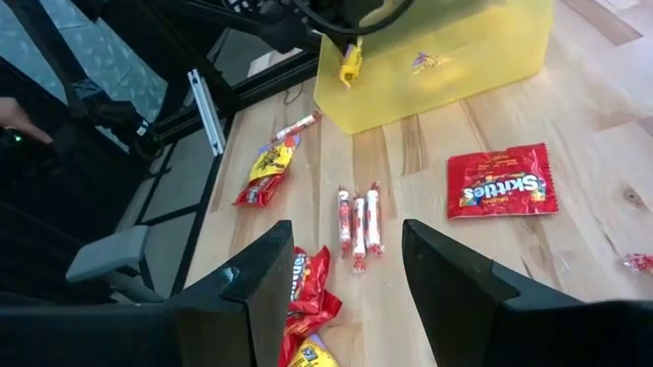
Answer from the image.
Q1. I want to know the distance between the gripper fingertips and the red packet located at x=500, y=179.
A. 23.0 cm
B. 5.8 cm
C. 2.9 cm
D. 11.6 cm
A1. A

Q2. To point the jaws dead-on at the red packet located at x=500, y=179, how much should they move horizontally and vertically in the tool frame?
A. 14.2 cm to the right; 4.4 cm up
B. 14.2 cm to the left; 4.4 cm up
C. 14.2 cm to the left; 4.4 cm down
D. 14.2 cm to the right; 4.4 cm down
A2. D

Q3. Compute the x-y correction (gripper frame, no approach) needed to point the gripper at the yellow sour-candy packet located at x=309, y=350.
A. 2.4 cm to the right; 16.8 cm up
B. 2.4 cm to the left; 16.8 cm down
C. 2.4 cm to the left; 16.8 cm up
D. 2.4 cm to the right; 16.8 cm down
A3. B

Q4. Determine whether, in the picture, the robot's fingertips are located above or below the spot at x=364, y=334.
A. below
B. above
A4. B

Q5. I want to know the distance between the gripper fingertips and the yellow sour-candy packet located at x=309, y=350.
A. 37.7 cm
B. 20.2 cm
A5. B

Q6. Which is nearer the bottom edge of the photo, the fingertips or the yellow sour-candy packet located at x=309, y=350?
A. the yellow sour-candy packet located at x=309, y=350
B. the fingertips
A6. A

